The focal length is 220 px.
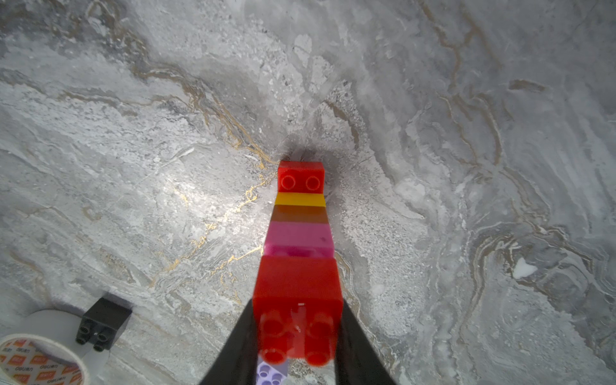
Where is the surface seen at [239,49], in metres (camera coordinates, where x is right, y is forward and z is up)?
(-0.038, 0.138, 0.083)

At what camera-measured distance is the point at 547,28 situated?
0.134 m

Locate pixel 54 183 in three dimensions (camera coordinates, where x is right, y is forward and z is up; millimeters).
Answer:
(-191, 169, 3)

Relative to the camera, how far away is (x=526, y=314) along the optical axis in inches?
8.34

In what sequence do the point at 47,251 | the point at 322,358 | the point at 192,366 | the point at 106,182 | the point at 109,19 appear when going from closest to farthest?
the point at 322,358 → the point at 109,19 → the point at 106,182 → the point at 47,251 → the point at 192,366

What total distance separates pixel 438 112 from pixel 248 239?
17.0 centimetres

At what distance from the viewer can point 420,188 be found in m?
0.168

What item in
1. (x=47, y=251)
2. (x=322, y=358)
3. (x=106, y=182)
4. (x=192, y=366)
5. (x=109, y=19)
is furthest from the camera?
(x=192, y=366)

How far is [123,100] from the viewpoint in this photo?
0.148 m

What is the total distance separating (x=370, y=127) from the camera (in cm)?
15.3

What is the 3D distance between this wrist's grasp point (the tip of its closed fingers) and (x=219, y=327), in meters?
0.169

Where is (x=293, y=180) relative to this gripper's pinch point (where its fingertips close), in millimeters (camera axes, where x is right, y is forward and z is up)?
(-4, 44, 55)

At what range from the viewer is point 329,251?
0.326ft

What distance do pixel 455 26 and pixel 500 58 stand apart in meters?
0.037

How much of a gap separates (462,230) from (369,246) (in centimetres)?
7.8

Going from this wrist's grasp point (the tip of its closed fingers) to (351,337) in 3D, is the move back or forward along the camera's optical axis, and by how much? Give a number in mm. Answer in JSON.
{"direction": "back", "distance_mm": 25}

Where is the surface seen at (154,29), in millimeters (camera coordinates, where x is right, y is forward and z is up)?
(-90, 134, 92)

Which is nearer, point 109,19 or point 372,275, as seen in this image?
point 109,19

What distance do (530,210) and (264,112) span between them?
0.224 m

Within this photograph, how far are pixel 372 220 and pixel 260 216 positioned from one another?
92mm

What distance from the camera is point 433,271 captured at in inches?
7.66

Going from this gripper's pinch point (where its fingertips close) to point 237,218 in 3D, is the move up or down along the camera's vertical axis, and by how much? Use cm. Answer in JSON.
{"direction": "up", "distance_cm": 2.8}

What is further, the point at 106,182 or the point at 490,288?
the point at 490,288

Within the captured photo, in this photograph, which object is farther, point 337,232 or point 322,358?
point 337,232

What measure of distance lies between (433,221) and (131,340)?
31.7 centimetres

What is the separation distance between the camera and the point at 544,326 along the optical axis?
217 millimetres

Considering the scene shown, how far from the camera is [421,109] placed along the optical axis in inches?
5.88
